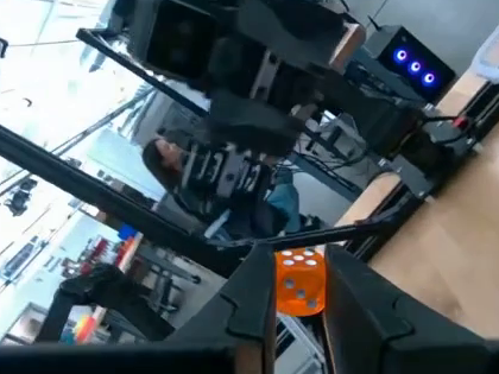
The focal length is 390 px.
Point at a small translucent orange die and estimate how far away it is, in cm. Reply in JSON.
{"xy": [299, 262], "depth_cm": 10.1}
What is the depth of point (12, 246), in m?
4.682
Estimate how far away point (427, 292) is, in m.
0.534
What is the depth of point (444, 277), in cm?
52.2
